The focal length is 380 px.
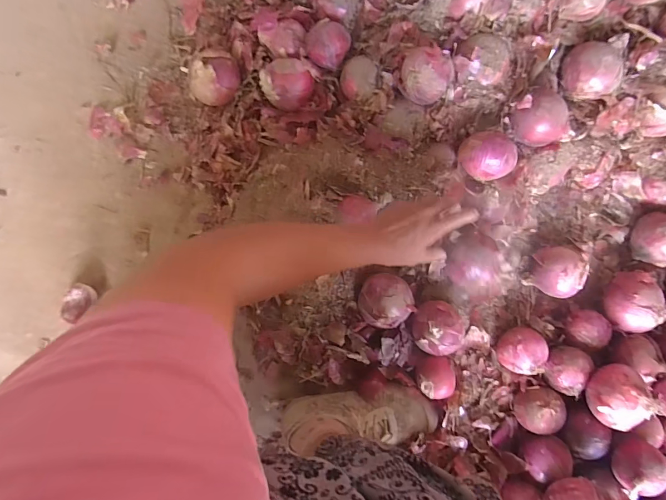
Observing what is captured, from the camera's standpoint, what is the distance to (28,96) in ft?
2.401

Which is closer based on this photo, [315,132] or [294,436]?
[294,436]

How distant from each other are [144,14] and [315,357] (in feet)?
2.256

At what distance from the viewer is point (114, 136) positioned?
0.714 m

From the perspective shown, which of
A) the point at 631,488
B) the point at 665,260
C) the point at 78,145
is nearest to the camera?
the point at 631,488

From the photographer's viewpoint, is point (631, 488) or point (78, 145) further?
point (78, 145)

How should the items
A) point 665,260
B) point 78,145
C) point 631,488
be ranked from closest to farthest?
1. point 631,488
2. point 665,260
3. point 78,145

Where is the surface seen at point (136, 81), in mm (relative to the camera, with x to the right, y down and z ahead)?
(-346, -301, 726)

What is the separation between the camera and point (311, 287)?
62.3cm

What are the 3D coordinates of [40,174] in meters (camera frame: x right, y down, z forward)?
(-0.499, -0.131, 0.720)

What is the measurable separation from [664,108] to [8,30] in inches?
44.23

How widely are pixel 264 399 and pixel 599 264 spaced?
0.652m

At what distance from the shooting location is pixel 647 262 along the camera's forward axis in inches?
24.95

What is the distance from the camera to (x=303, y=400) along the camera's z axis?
2.133ft

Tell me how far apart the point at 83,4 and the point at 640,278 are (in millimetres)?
1091

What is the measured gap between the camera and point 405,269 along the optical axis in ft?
2.109

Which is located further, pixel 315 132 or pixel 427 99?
pixel 315 132

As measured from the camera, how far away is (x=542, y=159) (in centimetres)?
59.6

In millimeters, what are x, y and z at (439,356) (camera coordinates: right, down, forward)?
(176, 174, 610)

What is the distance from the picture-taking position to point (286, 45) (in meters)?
0.657

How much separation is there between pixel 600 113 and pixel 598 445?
0.538m

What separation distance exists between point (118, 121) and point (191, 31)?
209 mm

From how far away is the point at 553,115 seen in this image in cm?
53.7
